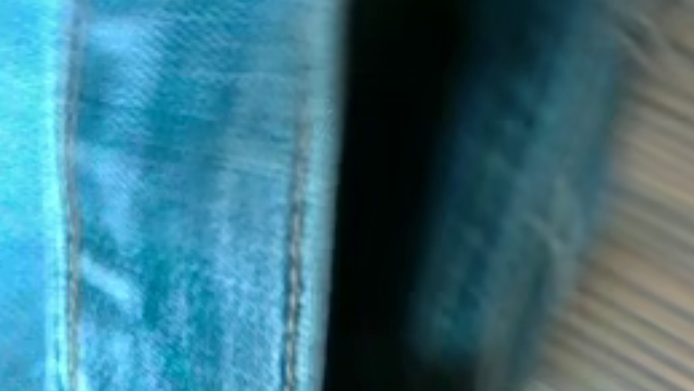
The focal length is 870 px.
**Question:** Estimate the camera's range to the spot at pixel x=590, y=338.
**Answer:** 156 mm.

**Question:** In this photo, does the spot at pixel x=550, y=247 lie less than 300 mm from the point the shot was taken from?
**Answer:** Yes.

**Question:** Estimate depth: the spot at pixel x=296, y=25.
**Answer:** 151 mm.

